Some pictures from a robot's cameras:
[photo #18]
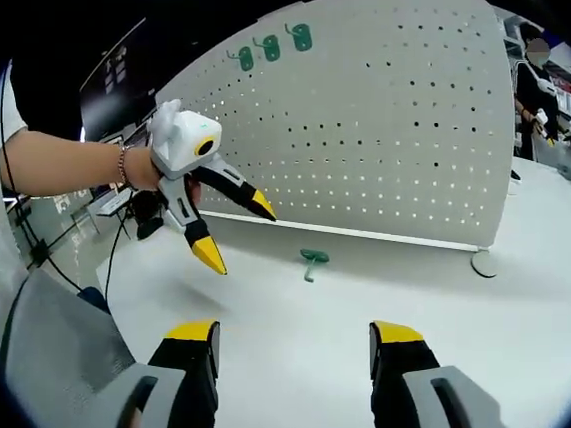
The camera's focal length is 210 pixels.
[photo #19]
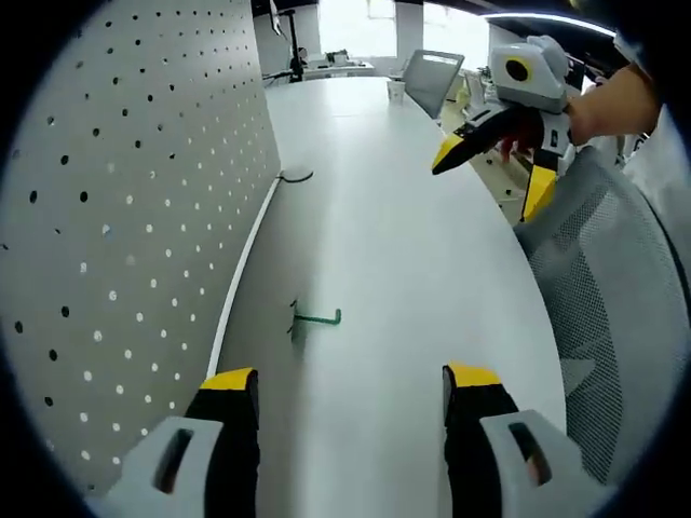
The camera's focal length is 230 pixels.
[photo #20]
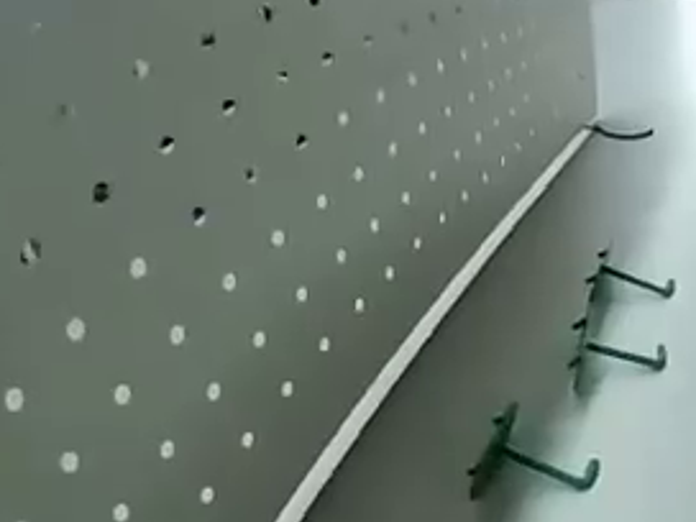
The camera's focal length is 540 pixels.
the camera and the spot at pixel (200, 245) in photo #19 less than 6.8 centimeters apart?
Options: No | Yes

No

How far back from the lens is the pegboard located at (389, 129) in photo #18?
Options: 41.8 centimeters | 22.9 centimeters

22.9 centimeters

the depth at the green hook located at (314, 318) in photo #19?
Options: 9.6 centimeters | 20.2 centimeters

20.2 centimeters

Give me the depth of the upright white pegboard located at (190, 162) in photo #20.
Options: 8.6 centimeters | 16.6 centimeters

16.6 centimeters

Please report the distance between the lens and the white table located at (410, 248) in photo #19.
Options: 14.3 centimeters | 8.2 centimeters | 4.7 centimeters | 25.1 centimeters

25.1 centimeters

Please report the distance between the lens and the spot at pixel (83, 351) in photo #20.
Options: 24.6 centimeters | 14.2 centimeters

14.2 centimeters

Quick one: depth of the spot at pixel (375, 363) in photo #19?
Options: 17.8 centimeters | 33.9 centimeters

17.8 centimeters

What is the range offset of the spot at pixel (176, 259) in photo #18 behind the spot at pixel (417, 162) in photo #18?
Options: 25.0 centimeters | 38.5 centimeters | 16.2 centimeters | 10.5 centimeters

16.2 centimeters

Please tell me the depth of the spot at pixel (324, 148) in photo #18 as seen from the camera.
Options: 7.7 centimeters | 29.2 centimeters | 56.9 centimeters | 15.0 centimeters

29.2 centimeters

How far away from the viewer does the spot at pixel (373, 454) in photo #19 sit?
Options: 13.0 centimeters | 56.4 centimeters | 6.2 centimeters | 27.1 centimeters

13.0 centimeters

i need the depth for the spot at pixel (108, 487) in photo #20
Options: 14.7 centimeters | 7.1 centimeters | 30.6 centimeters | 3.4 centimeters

14.7 centimeters

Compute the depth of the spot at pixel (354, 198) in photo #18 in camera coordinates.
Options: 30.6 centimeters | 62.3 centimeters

30.6 centimeters

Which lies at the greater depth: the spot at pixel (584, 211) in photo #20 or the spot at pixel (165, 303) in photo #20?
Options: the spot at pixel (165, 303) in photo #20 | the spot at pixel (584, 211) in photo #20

the spot at pixel (584, 211) in photo #20

